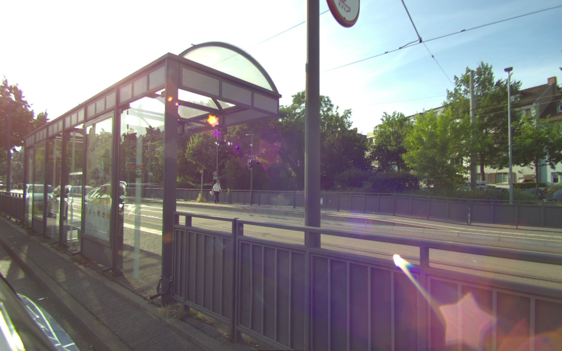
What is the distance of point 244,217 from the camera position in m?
14.6

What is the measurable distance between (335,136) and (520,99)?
21617mm

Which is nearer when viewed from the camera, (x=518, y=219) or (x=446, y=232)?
(x=446, y=232)

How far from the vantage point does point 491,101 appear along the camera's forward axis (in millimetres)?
34452

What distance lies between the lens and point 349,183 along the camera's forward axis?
88.3ft

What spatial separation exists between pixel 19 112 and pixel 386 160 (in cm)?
2849

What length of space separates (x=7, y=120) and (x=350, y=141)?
28.6m

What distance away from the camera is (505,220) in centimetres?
1049

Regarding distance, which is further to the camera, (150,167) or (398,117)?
(150,167)

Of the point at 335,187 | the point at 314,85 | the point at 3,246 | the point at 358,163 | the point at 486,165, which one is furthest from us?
the point at 486,165

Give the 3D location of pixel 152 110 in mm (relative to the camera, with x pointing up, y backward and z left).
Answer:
(923, -4348, 1843)

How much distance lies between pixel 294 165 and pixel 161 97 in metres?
31.1

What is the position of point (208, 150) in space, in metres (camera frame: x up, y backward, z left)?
(1.75, -21.68, 5.06)

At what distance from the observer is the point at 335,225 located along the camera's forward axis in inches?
453

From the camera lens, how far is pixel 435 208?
12.0 meters

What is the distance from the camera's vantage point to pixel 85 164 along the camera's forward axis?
479 cm

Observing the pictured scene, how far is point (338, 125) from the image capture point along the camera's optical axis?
39.7m

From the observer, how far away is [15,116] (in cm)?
1341

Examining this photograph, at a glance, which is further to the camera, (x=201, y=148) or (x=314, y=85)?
(x=201, y=148)

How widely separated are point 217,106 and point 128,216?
12334 millimetres

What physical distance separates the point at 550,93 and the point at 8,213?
5822cm

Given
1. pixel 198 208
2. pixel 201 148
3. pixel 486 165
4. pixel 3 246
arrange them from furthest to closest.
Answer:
1. pixel 486 165
2. pixel 201 148
3. pixel 198 208
4. pixel 3 246

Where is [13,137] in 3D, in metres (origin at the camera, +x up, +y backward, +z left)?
(1.66, -13.59, 12.26)
